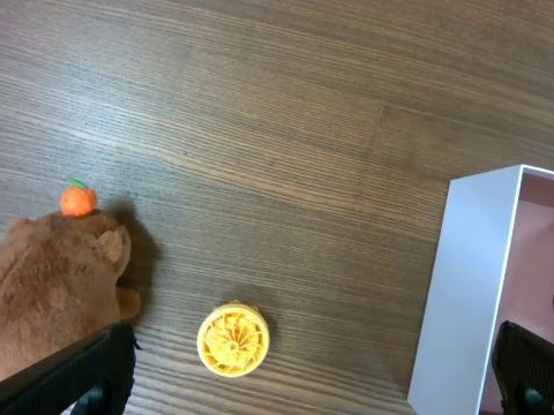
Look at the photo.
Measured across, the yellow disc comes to 52 mm.
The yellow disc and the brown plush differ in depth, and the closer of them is the brown plush.
